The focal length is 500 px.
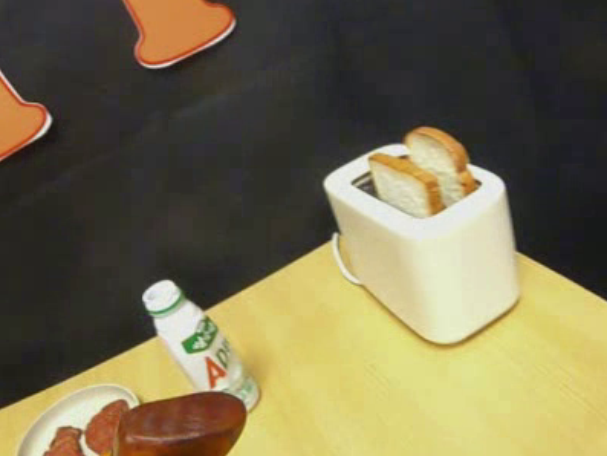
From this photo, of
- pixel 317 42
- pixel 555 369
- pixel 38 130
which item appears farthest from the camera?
pixel 317 42

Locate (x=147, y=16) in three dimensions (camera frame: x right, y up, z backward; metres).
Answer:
(-0.186, 0.321, -0.569)

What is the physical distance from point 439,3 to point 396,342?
0.602 meters

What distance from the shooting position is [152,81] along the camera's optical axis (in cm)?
60.3

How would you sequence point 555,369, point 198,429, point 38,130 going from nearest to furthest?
point 198,429, point 555,369, point 38,130

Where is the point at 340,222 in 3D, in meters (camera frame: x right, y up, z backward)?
(0.042, 0.007, -0.553)

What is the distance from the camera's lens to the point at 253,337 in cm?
60.1

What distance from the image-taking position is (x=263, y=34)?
2.102 feet

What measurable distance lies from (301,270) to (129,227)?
257 millimetres

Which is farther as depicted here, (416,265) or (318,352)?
(318,352)

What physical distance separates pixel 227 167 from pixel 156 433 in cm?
60.9

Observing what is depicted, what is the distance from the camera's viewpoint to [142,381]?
23.21 inches

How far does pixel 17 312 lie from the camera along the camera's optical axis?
2.118ft

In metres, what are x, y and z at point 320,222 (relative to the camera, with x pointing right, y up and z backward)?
(0.027, 0.009, -0.768)

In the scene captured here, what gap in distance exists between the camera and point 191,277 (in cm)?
72.4

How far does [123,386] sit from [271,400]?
0.204 meters

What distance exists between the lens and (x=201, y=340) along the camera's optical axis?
418 millimetres

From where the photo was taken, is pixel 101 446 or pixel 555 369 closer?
pixel 555 369

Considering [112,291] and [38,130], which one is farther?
[112,291]

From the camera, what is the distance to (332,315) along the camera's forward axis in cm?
58.0

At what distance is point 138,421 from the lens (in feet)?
0.325

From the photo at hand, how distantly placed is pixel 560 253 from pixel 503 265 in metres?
0.601

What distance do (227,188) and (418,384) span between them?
0.409m
